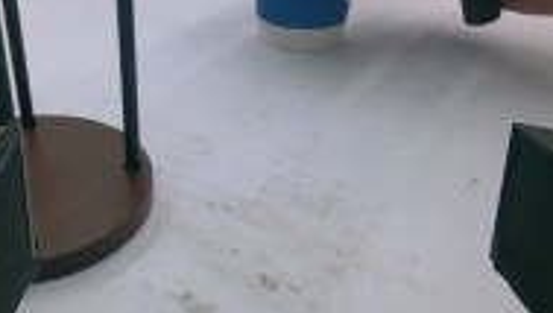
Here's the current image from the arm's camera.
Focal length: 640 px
The distance between the lens and the spot at pixel (522, 80) is 413 millimetres.
The estimated depth of the spot at pixel (528, 68) from the camera is 429 millimetres.
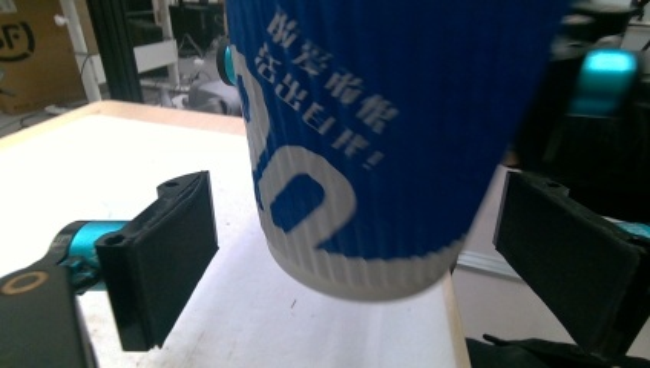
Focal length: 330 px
The distance between the lens and the spot at pixel (351, 324) is 232 millimetres.
The estimated depth of the spot at pixel (69, 100) from the camera is 2118 millimetres.
